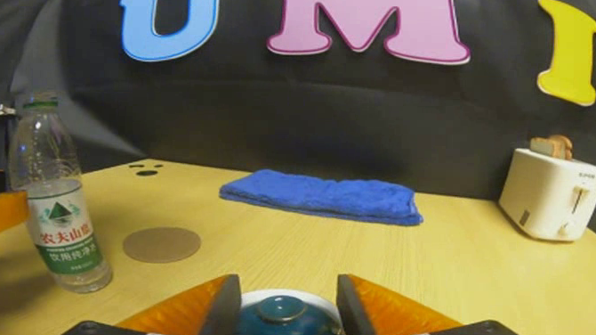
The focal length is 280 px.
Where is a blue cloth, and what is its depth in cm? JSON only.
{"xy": [362, 200], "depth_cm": 49.2}
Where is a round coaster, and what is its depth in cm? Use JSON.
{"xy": [157, 244], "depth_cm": 32.6}
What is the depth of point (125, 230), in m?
0.354
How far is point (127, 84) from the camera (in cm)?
65.8
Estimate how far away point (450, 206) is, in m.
0.519
